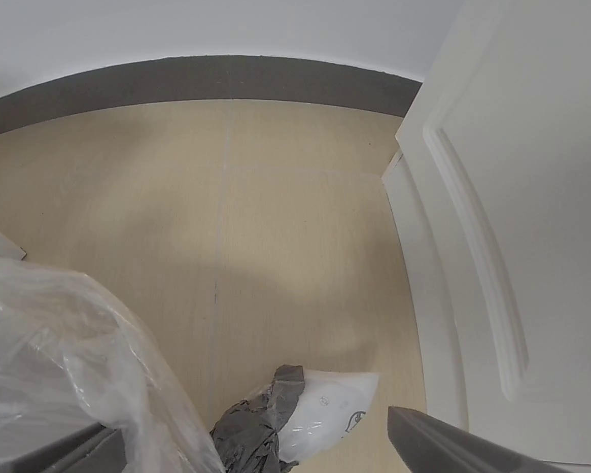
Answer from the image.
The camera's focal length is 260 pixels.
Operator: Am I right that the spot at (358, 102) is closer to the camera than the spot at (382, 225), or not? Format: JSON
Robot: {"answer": false}
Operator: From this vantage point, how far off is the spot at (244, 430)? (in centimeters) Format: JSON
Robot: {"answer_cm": 16}
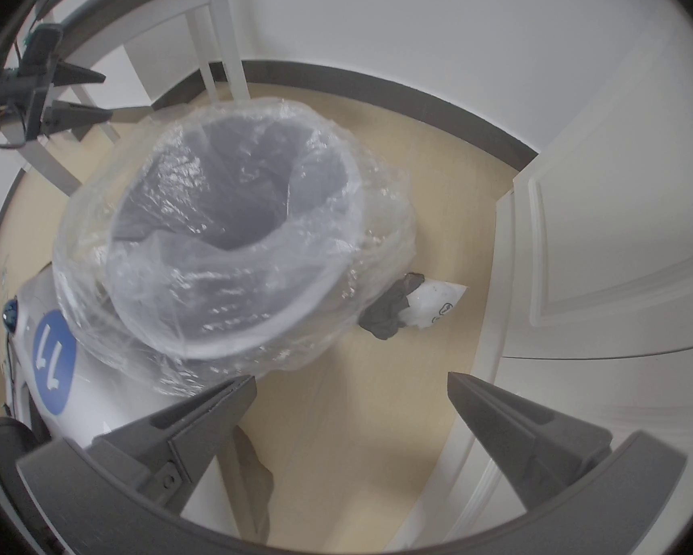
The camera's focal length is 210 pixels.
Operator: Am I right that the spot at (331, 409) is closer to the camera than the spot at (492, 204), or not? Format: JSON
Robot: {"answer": true}
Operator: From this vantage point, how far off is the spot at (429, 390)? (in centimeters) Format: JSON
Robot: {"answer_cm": 34}
